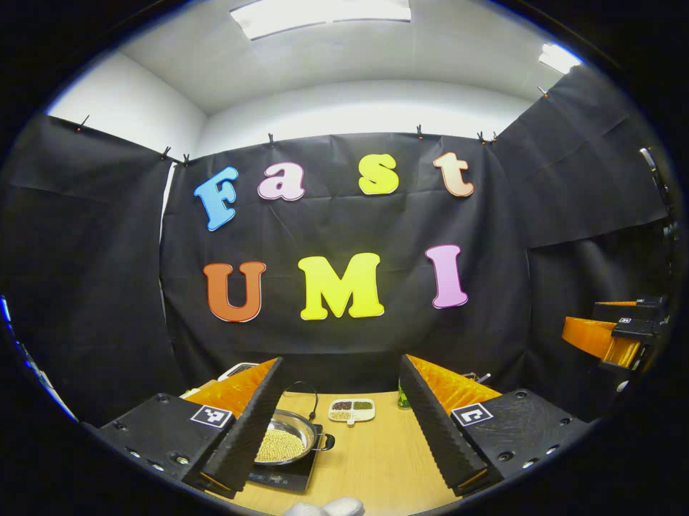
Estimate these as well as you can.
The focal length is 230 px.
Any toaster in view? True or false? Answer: false
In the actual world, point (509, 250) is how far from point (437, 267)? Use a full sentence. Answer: The distance separating point (509, 250) and point (437, 267) is roughly 38.5 centimetres.
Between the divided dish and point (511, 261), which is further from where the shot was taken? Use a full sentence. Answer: Of point (511, 261) and the divided dish, the more remote from the camera is point (511, 261).
